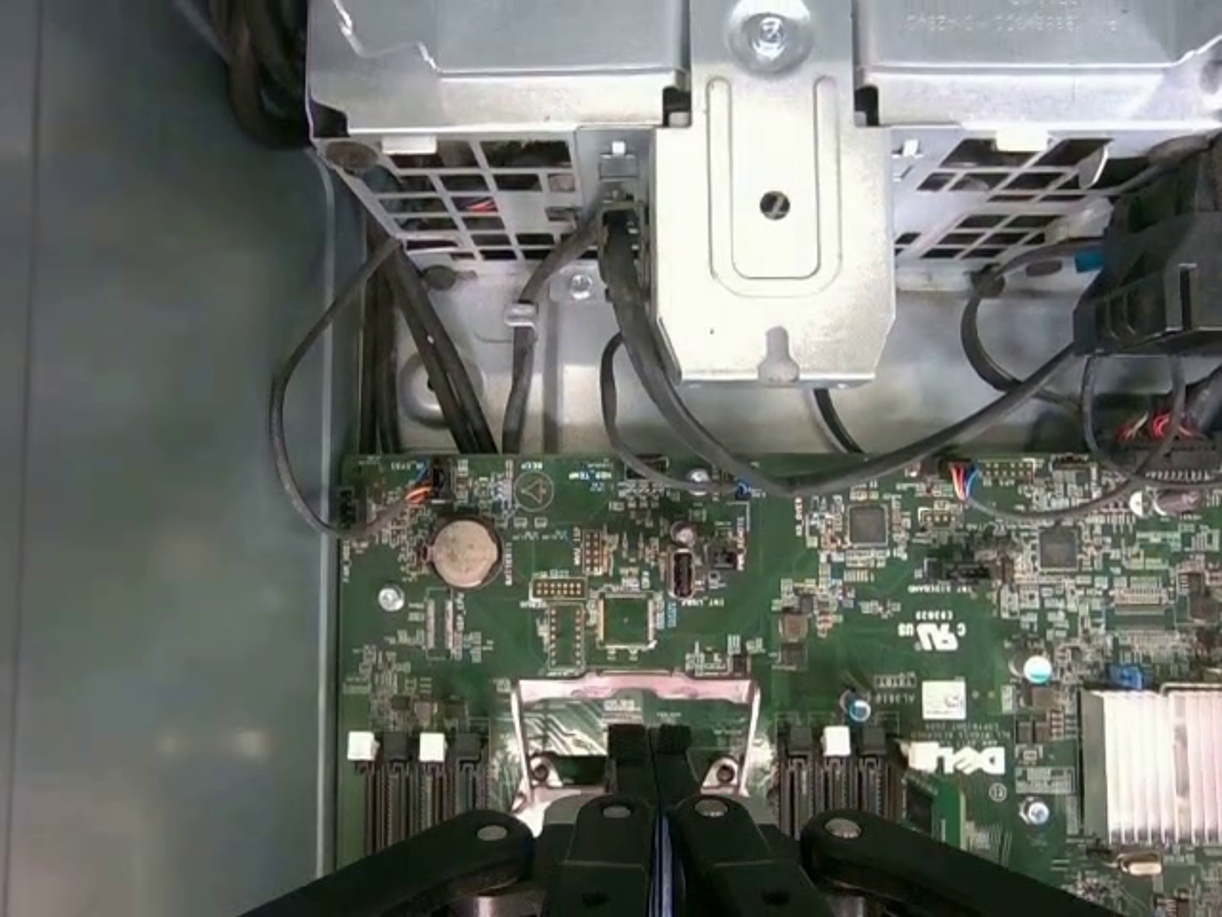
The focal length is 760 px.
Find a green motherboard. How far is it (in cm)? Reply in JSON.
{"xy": [940, 660], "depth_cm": 22.8}
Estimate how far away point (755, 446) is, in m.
0.25
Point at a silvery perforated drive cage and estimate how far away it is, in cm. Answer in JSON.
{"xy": [825, 153], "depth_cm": 15.4}
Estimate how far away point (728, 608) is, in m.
0.23
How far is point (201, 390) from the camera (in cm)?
16.2
